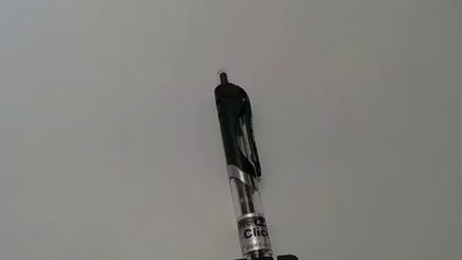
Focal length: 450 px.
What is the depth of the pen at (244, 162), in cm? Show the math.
True span ≈ 1.4 cm
Edges: (226, 166), (259, 160)
Apparent span = √((259 - 226)² + (166 - 160)²) = 34 px
Distance from the camera = focal length · true span / apparent span = 450 · 1.4 / 34 = 18.5 cm
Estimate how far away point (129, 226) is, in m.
0.19
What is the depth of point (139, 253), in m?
0.18
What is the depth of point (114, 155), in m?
0.20
